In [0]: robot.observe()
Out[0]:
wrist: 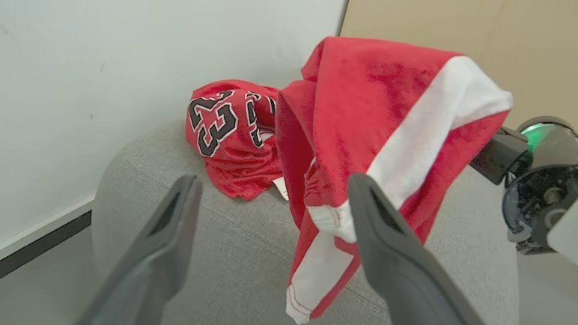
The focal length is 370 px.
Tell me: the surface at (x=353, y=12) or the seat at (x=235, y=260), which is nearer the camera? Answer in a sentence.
When the surface at (x=353, y=12) and the seat at (x=235, y=260) are compared by distance to the camera, the closer is the seat at (x=235, y=260).
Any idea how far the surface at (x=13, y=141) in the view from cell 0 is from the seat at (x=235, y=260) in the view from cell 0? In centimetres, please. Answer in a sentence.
The actual distance between the surface at (x=13, y=141) in the view from cell 0 and the seat at (x=235, y=260) in the view from cell 0 is close to 43 centimeters.
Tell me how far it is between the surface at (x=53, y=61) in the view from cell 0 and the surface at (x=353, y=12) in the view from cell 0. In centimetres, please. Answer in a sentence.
As the crow flies, the surface at (x=53, y=61) in the view from cell 0 to the surface at (x=353, y=12) in the view from cell 0 is 130 centimeters.
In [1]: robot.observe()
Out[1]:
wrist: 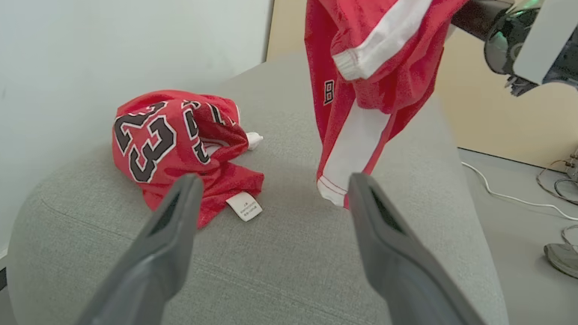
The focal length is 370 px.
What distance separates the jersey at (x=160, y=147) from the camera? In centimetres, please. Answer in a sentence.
Seen from the camera, the jersey at (x=160, y=147) lies at a depth of 34 centimeters.
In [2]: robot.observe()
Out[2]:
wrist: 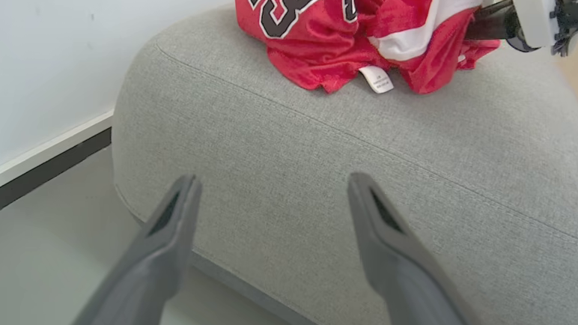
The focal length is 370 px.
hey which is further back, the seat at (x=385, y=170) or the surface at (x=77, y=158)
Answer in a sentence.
Of the seat at (x=385, y=170) and the surface at (x=77, y=158), the camera is farther from the surface at (x=77, y=158).
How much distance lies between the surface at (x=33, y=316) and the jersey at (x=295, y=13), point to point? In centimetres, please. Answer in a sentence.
In the real scene, the surface at (x=33, y=316) and the jersey at (x=295, y=13) are separated by 47 centimeters, point to point.
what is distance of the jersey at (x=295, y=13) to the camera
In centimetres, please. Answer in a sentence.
The distance from the camera to the jersey at (x=295, y=13) is 32 centimeters.
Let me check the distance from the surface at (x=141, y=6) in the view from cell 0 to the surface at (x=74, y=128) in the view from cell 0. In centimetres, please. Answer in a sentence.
The direct distance between the surface at (x=141, y=6) in the view from cell 0 and the surface at (x=74, y=128) in the view from cell 0 works out to 26 centimeters.
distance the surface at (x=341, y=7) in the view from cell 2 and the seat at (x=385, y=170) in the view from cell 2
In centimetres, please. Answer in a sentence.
The surface at (x=341, y=7) in the view from cell 2 and the seat at (x=385, y=170) in the view from cell 2 sit about 15 centimeters from each other.
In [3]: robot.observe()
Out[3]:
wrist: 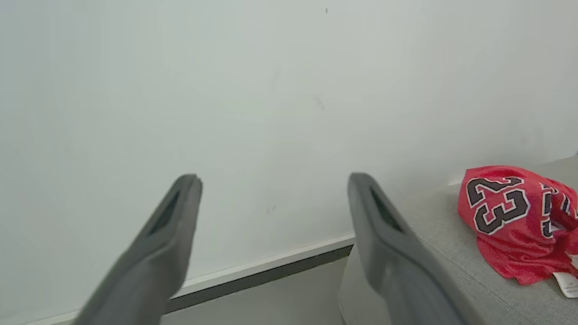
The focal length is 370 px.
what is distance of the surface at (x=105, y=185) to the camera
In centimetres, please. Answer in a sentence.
Looking through the camera, the surface at (x=105, y=185) is about 54 centimeters away.
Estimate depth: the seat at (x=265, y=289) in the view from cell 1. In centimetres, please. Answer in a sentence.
The camera is separated from the seat at (x=265, y=289) in the view from cell 1 by 33 centimeters.
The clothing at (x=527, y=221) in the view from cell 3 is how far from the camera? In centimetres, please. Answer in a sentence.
The z-distance from the camera to the clothing at (x=527, y=221) in the view from cell 3 is 45 centimeters.
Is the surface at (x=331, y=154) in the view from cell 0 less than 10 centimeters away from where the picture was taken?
No
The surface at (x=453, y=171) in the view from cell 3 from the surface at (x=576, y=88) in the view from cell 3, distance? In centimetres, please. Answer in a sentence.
The vector from the surface at (x=453, y=171) in the view from cell 3 to the surface at (x=576, y=88) in the view from cell 3 has a length of 61 centimeters.
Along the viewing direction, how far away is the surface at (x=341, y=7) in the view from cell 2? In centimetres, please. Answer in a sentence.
The camera depth at the surface at (x=341, y=7) in the view from cell 2 is 32 centimeters.
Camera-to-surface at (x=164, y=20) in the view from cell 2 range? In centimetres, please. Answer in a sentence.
As far as I can tell, the surface at (x=164, y=20) in the view from cell 2 is 69 centimeters from the camera.
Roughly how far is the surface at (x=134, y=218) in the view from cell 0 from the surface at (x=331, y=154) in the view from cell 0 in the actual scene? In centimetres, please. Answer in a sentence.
The estimated distance from the surface at (x=331, y=154) in the view from cell 0 to the surface at (x=134, y=218) in the view from cell 0 is 36 centimeters.
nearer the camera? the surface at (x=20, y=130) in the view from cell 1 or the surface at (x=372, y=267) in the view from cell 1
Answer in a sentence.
Comparing the surface at (x=20, y=130) in the view from cell 1 and the surface at (x=372, y=267) in the view from cell 1, the smaller distance from the camera belongs to the surface at (x=372, y=267) in the view from cell 1.
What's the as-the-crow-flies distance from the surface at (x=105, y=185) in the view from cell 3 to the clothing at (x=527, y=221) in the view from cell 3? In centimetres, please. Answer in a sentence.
The real-world distance between the surface at (x=105, y=185) in the view from cell 3 and the clothing at (x=527, y=221) in the view from cell 3 is approximately 57 centimeters.
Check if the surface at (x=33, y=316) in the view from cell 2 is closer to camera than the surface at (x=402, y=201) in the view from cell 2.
No
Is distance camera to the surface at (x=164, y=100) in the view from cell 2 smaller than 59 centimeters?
Yes
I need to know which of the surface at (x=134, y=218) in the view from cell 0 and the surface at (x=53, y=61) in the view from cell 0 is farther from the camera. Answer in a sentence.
Of the surface at (x=134, y=218) in the view from cell 0 and the surface at (x=53, y=61) in the view from cell 0, the camera is farther from the surface at (x=53, y=61) in the view from cell 0.
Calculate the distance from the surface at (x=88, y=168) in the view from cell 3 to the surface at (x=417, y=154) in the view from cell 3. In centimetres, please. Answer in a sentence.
In the real scene, the surface at (x=88, y=168) in the view from cell 3 and the surface at (x=417, y=154) in the view from cell 3 are separated by 74 centimeters, point to point.
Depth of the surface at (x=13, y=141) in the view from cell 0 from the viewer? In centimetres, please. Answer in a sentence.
The image puts the surface at (x=13, y=141) in the view from cell 0 at a depth of 55 centimeters.
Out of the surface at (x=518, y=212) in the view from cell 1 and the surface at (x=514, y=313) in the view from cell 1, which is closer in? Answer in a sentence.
Measured from the camera, the closer of the surface at (x=518, y=212) in the view from cell 1 and the surface at (x=514, y=313) in the view from cell 1 is the surface at (x=514, y=313) in the view from cell 1.
